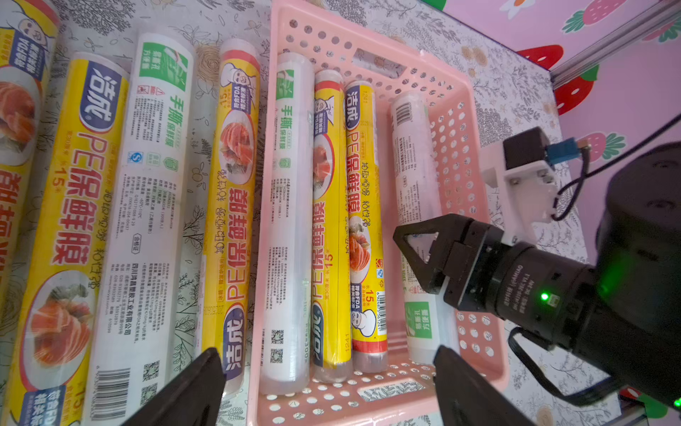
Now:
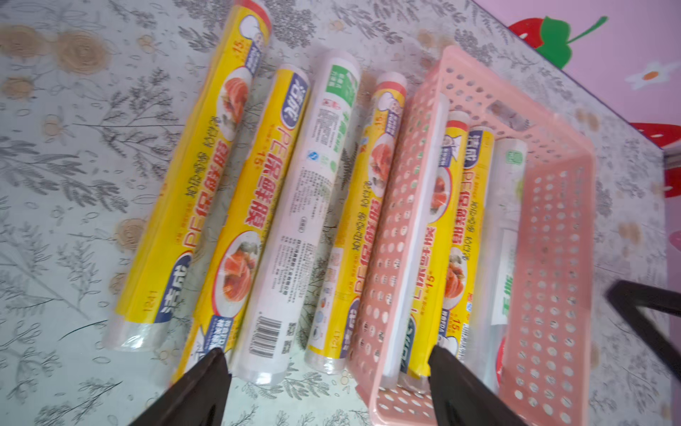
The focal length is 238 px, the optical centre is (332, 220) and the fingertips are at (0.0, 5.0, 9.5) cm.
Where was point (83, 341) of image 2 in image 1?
out of view
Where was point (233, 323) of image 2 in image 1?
[66, 392]
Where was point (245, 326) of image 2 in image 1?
[87, 388]
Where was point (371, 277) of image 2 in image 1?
[255, 276]
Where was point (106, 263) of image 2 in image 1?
out of view
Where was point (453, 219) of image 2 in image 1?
[344, 187]
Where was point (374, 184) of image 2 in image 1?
[229, 171]
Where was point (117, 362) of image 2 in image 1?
out of view
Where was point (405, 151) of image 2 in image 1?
[266, 125]
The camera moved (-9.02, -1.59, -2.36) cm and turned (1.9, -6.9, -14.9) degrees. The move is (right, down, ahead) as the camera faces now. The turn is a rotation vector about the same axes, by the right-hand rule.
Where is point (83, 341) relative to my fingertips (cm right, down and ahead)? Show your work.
Same point in image 1: out of view, so can't triangulate
Estimated depth ~ 18.6 cm
Right of the camera ~ -19.6 cm
Down from the camera ~ 8.9 cm
From the fingertips = (right, down, depth) - fingertips = (-19.6, 8.9, 18.6) - (0.0, 5.0, 9.5) = (-19.6, 3.9, 9.1) cm
If I closed now, would that point be between the fingertips? no
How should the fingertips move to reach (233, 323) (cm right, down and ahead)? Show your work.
Same point in image 1: (66, 392)
Lens distortion: small
Corrected for the turn = (66, 392) rotated by (-1.9, 6.9, 14.9) degrees = (88, 318)
Shift in x = 88 - 233 = -145 px
Pixels from centre = 88 - 332 = -244 px
Depth = (focal length * move right - pixels from centre * move ahead) / shift = (238 * (-9.02) - (-244) * (-2.36)) / (-145) = (-2146.76 - 575.84) / (-145) = -2722.6 / (-145) = 18.8 cm
Right of the camera ~ -7.8 cm
Down from the camera ~ 7.6 cm
From the fingertips = (right, down, depth) - fingertips = (-7.8, 7.6, 18.8) - (0.0, 5.0, 9.5) = (-7.8, 2.6, 9.3) cm
If I closed now, would that point be between the fingertips? no
